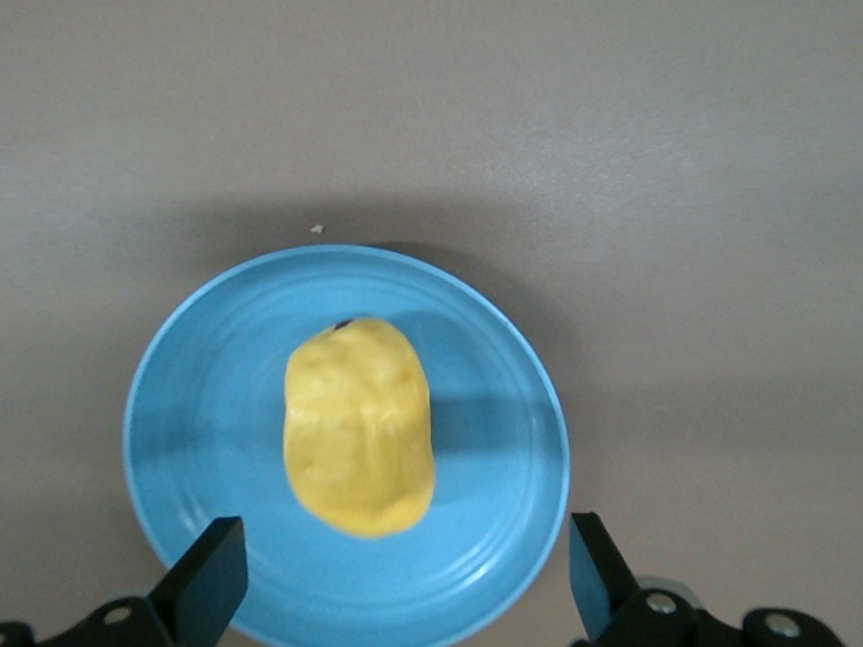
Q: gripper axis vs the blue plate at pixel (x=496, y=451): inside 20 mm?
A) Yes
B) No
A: B
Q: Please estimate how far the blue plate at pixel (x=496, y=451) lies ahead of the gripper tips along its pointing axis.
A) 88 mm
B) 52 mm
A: A
